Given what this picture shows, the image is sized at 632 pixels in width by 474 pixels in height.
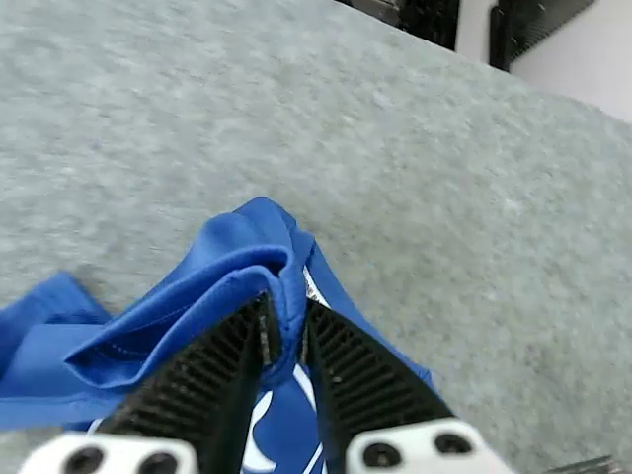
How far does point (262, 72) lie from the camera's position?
0.287 meters

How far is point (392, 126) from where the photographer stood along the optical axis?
0.300 metres

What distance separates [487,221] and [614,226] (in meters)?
0.102

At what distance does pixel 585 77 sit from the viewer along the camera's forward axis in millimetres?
659

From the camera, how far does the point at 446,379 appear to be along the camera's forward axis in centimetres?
27.7

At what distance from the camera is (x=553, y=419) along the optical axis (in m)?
0.286

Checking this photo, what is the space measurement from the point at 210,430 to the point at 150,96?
0.776 ft

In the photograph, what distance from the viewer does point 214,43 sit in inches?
11.23

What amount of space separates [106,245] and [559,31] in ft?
2.489

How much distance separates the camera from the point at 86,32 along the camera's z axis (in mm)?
271

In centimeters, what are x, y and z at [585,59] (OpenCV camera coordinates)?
(41.3, -25.2, 66.2)

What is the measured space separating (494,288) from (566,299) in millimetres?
55

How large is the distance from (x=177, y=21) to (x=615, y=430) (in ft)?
1.270

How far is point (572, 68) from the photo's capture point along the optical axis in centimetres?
68.1

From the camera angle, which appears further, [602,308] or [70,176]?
[602,308]

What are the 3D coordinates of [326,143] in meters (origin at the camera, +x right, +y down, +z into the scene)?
(0.014, -0.056, 0.288)

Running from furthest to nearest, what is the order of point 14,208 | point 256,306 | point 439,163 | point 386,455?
point 439,163 > point 14,208 > point 256,306 > point 386,455

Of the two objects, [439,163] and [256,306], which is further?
[439,163]

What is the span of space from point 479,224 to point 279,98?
15.7cm

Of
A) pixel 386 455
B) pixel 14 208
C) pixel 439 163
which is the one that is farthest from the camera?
pixel 439 163

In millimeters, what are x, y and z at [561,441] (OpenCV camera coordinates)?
(162, 133, 284)

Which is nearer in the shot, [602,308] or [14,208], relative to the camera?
[14,208]

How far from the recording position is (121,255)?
25.5cm
